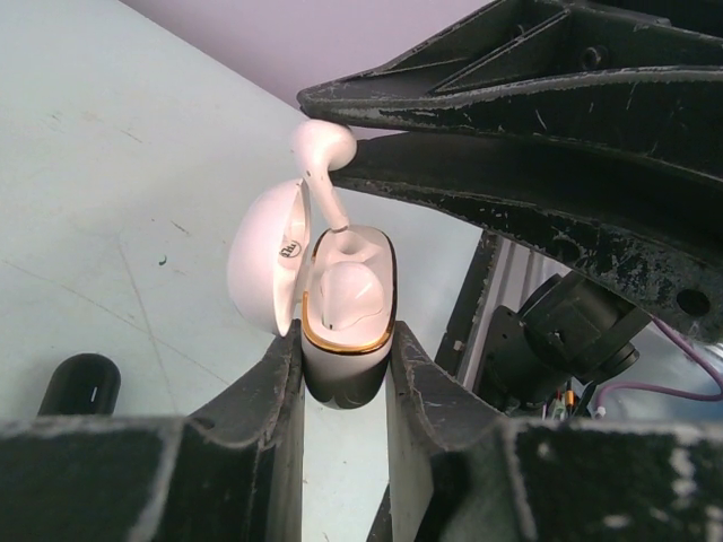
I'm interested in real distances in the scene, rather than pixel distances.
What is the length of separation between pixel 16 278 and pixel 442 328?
373 mm

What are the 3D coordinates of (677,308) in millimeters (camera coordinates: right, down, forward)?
(78, 9, 118)

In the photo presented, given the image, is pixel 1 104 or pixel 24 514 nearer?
pixel 24 514

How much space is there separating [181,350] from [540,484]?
36.4cm

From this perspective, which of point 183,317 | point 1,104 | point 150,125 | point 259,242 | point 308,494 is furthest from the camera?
point 150,125

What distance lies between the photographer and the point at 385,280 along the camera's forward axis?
4.68 inches

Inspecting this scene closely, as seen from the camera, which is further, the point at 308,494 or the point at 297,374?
the point at 308,494

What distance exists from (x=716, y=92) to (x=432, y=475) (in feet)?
0.304

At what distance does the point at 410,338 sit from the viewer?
12.8 cm

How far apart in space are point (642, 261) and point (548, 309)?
0.916 ft

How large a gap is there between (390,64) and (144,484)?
0.134 m

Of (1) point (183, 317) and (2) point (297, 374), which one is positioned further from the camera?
(1) point (183, 317)

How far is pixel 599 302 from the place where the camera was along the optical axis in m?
0.369

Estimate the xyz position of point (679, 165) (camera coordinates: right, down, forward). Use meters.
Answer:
(0.069, -0.023, 0.104)

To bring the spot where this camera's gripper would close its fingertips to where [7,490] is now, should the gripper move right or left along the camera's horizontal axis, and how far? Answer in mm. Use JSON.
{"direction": "left", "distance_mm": 20}

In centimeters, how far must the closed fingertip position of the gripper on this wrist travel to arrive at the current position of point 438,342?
35.2

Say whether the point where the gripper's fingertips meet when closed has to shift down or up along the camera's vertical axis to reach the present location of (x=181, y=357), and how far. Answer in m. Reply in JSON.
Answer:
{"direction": "down", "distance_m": 0.046}

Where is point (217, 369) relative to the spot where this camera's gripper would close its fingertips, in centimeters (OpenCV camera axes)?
(-10.6, 5.7, 21.7)

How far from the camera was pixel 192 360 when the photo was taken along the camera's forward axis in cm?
36.3

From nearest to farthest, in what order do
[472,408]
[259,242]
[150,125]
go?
[472,408]
[259,242]
[150,125]

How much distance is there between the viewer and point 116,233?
1.361 feet

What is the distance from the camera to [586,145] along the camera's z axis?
114 mm

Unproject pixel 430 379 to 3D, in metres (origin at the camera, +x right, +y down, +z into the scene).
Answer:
(0.014, 0.022, 0.097)

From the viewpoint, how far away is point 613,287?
12.8cm

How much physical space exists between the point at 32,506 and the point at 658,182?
138 mm

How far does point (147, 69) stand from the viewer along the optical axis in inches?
24.08

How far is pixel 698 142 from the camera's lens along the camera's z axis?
10.0 cm
